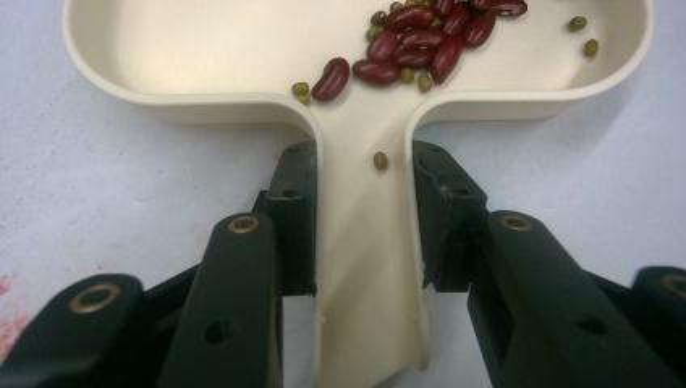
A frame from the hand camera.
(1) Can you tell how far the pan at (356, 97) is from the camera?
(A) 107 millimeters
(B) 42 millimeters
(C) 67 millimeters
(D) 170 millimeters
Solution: (A)
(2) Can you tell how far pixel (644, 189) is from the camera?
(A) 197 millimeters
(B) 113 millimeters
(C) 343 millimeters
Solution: (B)
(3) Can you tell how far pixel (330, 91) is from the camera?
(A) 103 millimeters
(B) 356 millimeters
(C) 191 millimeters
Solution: (A)
